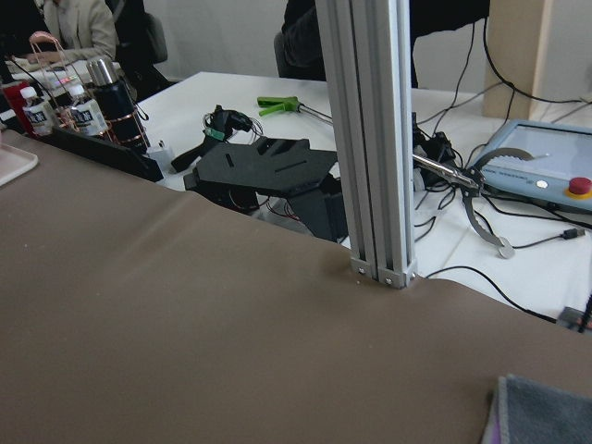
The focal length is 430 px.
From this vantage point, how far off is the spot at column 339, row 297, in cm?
Approx. 44.7 cm.
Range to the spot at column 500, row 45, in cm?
Approx. 79.7 cm.
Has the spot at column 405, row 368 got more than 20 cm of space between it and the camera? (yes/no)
Yes.
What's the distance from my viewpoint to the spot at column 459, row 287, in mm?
Approx. 426 mm.
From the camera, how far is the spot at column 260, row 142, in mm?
Approx. 692 mm.
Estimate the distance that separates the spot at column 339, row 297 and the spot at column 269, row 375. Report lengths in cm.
Approx. 10.6 cm.
